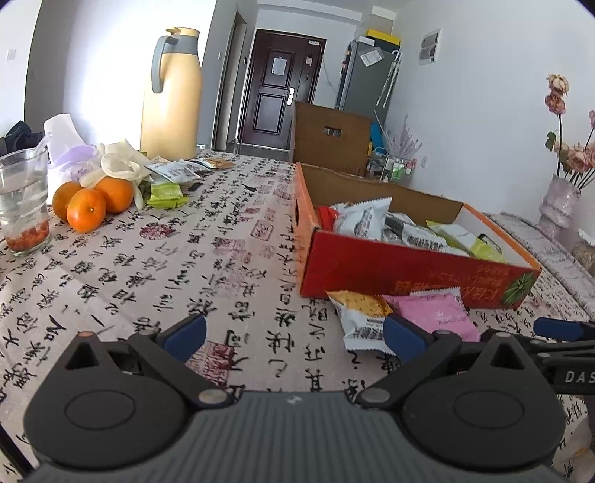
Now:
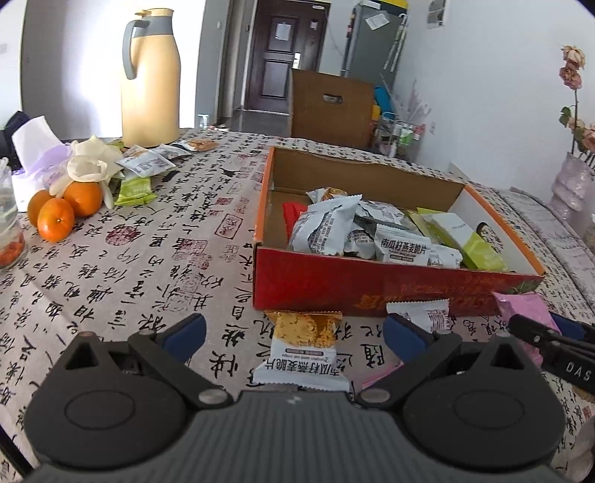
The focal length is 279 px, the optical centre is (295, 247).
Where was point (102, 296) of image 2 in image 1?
[143, 282]
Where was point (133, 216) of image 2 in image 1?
[165, 216]
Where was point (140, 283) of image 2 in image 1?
[183, 272]
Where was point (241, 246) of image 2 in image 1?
[277, 246]
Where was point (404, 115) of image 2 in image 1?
[396, 150]
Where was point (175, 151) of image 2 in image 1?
[196, 166]
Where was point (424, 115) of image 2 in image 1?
[415, 150]
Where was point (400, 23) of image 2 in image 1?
[393, 59]
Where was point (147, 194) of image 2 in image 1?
[179, 197]
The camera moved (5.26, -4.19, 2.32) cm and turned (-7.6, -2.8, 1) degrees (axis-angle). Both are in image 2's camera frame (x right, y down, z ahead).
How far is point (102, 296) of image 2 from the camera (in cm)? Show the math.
Match in image 1: (143, 282)
Lens distortion: too large to triangulate
Estimated depth ≈ 20.9 cm
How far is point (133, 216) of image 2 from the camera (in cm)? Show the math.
Match in image 1: (165, 216)
Lens distortion: too large to triangulate
Estimated depth ≈ 31.1 cm
